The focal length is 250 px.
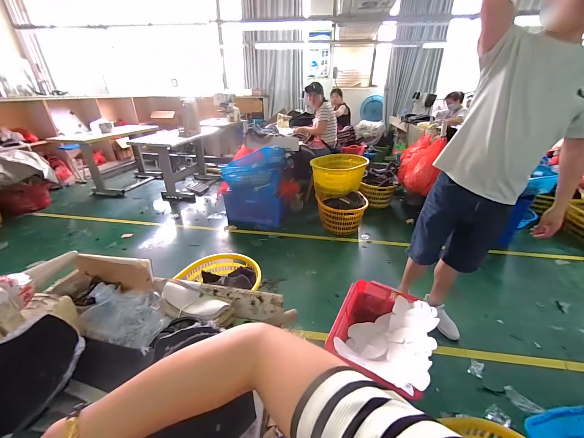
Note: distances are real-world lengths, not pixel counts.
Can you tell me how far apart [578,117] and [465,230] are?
56.5 cm

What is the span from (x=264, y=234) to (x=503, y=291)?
6.313 feet

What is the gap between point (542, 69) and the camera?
0.92 m

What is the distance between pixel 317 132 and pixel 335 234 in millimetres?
1128

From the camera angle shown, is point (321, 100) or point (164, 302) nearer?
point (164, 302)

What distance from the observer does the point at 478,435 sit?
80.8cm

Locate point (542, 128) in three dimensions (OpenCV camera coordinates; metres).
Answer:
(1.001, -0.363, 0.993)

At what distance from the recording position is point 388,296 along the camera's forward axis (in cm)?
101.9

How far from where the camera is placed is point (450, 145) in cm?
110.7

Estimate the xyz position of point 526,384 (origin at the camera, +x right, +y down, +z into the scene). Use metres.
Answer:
(1.097, 0.774, 1.164)

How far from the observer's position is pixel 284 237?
2.32 meters

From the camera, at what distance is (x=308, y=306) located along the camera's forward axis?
5.237 ft

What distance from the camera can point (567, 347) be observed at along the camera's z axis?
138.2 centimetres

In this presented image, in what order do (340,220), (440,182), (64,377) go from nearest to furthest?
1. (64,377)
2. (440,182)
3. (340,220)

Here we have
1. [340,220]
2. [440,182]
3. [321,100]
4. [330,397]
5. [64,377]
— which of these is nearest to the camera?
[330,397]

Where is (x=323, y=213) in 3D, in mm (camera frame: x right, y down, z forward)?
(299, -52, 2341)

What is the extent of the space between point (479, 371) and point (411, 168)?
1715 millimetres

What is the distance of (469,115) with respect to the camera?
3.364 feet

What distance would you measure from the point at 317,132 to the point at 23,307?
2.58m

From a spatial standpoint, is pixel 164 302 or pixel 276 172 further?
pixel 276 172

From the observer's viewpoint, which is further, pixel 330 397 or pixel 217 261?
pixel 217 261

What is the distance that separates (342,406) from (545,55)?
1341mm

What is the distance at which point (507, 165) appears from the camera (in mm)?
966
